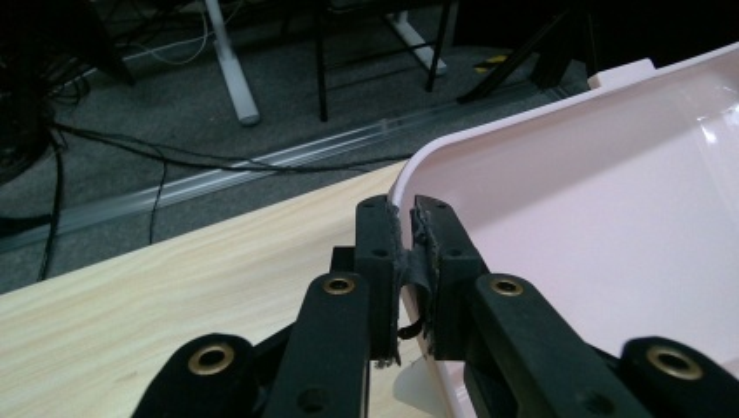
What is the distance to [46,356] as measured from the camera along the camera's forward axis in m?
0.265

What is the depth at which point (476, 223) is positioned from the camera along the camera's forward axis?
17.5 centimetres

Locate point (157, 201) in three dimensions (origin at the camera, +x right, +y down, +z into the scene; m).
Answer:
(-0.619, -0.024, 1.100)

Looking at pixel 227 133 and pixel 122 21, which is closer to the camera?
pixel 227 133

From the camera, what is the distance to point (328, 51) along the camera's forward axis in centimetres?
155.3

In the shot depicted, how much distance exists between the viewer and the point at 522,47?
132.3cm

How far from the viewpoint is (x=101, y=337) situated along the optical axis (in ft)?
0.896

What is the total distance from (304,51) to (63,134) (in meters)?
0.899

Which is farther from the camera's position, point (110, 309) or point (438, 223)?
point (110, 309)

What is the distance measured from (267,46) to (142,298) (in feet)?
4.889

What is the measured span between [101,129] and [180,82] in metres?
0.319

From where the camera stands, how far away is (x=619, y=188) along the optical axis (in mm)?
195

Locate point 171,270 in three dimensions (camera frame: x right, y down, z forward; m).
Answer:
(-0.160, 0.050, 0.305)

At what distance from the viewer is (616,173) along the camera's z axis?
0.643 feet

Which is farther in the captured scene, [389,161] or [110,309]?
[389,161]

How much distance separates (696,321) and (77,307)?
39.9 cm

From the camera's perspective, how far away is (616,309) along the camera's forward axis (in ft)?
0.600
